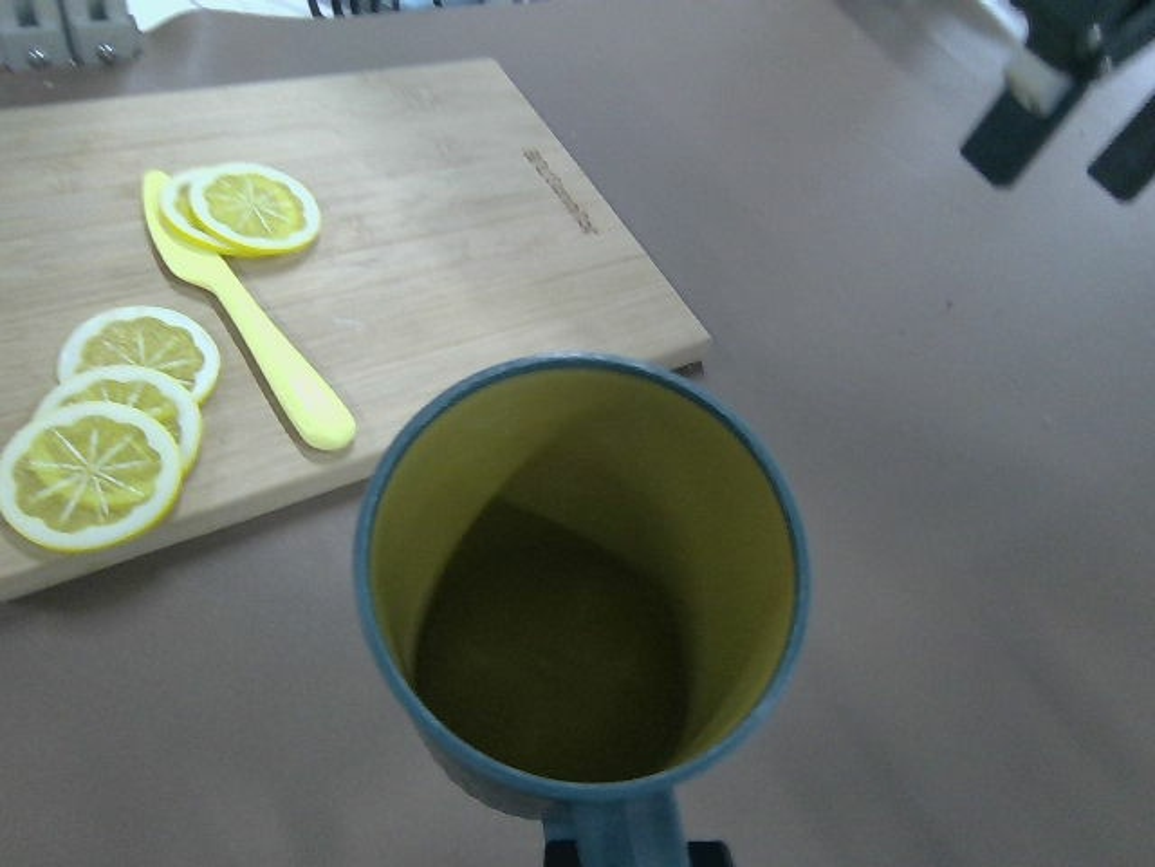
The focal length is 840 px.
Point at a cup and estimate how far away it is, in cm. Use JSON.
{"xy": [583, 577], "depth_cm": 18.9}
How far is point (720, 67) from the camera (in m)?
0.631
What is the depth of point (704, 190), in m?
0.538
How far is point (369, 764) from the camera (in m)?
0.292
